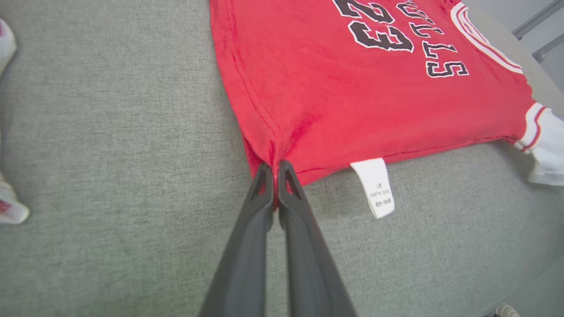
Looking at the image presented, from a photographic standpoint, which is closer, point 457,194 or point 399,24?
point 457,194

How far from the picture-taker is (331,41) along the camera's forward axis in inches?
8.08

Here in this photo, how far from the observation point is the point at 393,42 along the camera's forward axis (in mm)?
234

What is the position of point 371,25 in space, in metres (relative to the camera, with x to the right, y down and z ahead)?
(0.101, -0.141, 0.237)

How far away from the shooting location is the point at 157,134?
0.133 meters

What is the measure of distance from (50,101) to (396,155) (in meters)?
0.238

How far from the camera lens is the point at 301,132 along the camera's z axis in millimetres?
151

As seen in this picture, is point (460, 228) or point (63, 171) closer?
point (63, 171)

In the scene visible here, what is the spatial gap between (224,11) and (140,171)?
5.65 inches

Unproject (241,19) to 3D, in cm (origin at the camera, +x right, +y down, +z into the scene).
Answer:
(-3.3, -11.4, 18.4)

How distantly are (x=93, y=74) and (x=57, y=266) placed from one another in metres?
0.114

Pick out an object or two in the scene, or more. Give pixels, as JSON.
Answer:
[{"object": "white label", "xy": [373, 186]}]

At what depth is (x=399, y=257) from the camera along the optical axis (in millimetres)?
150

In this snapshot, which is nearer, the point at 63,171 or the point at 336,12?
the point at 63,171

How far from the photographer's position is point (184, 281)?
115 millimetres

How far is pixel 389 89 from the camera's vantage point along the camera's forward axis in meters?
0.198

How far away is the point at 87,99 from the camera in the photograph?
0.131 m

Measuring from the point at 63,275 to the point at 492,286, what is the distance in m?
0.290
